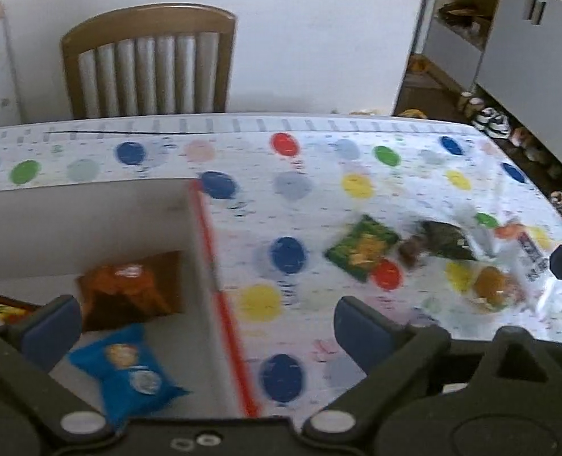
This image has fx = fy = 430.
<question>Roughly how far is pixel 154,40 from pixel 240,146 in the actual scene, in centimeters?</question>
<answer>I get 59.5 cm.</answer>
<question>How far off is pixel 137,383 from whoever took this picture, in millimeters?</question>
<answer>The depth is 277 mm.</answer>
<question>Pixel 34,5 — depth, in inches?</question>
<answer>34.8 in.</answer>
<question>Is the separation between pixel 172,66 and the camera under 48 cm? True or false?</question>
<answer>false</answer>
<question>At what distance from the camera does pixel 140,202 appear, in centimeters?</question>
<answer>That's 33.9 cm.</answer>
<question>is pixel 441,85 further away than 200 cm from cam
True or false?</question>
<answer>true</answer>
